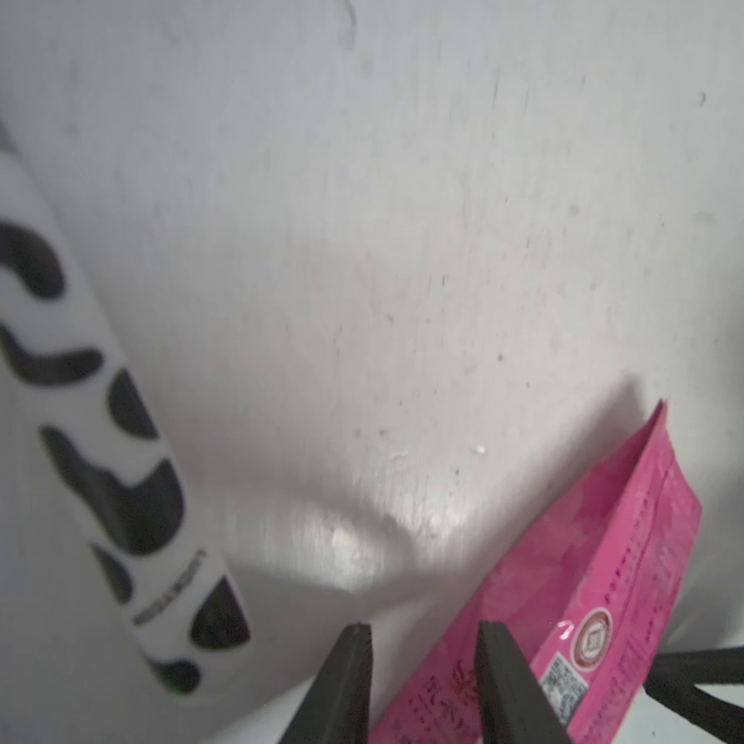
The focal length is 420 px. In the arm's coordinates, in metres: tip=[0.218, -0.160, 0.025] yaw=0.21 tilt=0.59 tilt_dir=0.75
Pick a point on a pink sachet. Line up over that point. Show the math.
Pink sachet: pixel (582, 587)
Where the gripper would land: (372, 601)
Error right in the picture ≈ 0.052 m
Error up in the picture ≈ -0.003 m
Picture right, in the arm's axes = (cos(yaw), sin(yaw)) = (cos(0.21), sin(0.21)) = (0.978, 0.208)
Picture up, in the arm's axes = (-sin(yaw), cos(yaw)) = (-0.208, 0.978)
Move = error right * picture right + error up * picture up = 0.052 * (0.978, 0.208) + (-0.003) * (-0.208, 0.978) = (0.051, 0.008) m
New position = tip + move = (0.218, -0.160) + (0.051, 0.008) = (0.269, -0.152) m
Distance to move = sqrt(0.051^2 + 0.008^2) = 0.052 m
Lined up to begin with (within 0.02 m)? 0.052 >= 0.02, so no
